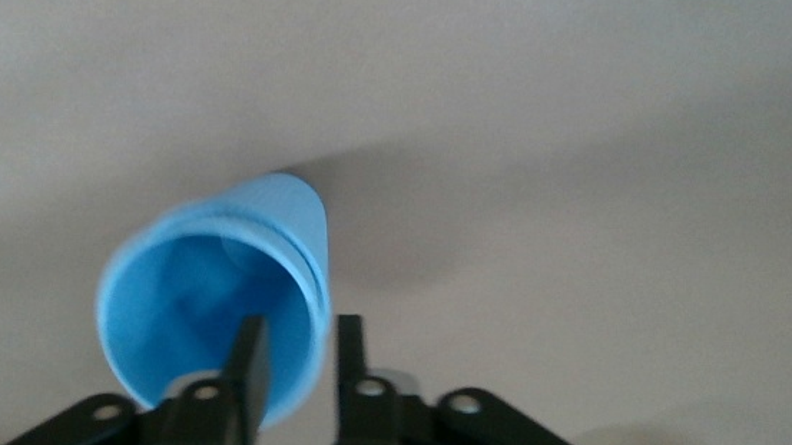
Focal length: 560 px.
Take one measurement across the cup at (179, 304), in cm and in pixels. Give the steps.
Real size ≈ 7.4 cm
Edges: (97, 308), (328, 297)
Size in the image = sqrt((328 - 97)^2 + (308 - 297)^2) = 231 px
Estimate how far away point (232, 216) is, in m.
0.187
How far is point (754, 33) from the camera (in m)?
0.277
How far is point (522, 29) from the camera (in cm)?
28.8
